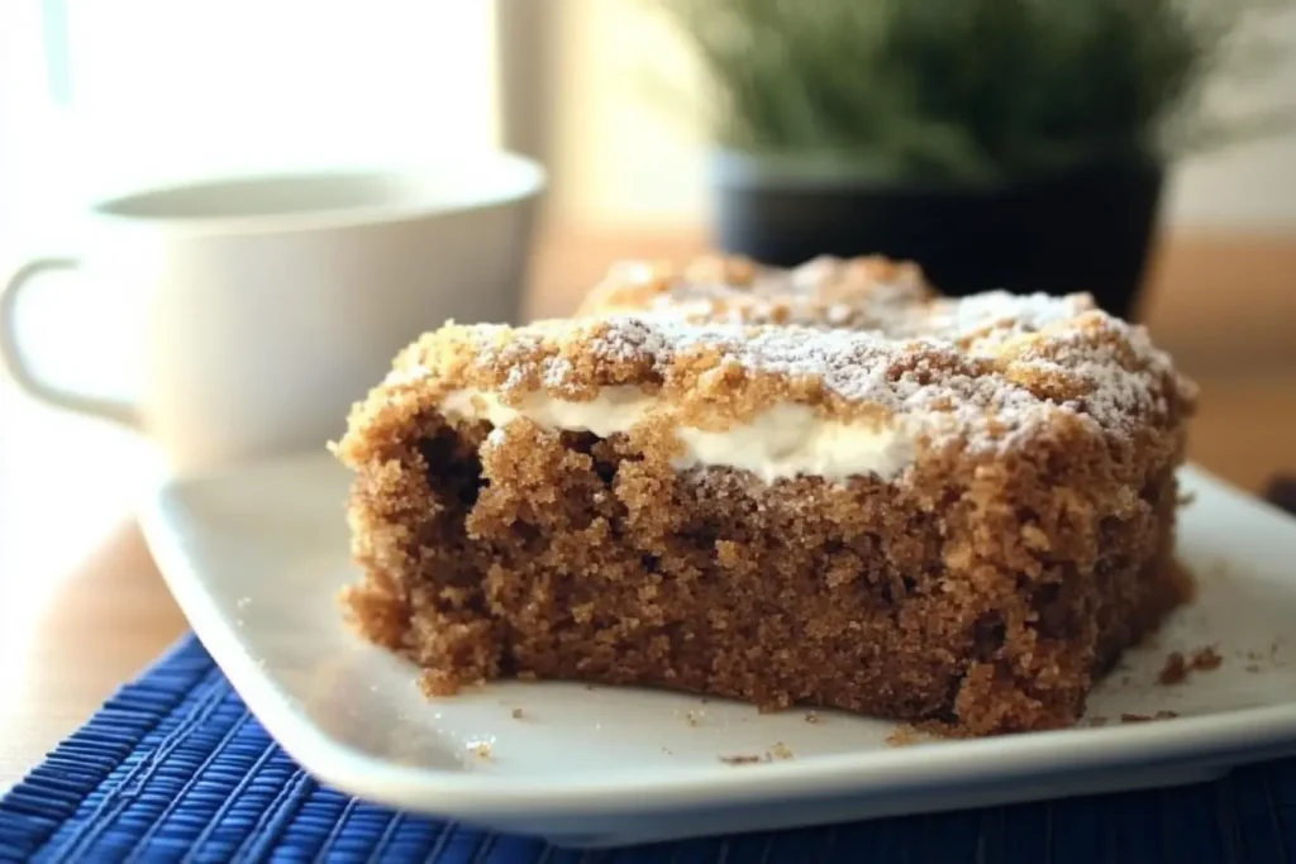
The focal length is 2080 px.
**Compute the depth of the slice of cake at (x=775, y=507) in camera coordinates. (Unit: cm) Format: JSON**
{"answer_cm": 21}

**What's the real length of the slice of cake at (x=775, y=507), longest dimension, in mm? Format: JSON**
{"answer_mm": 85}

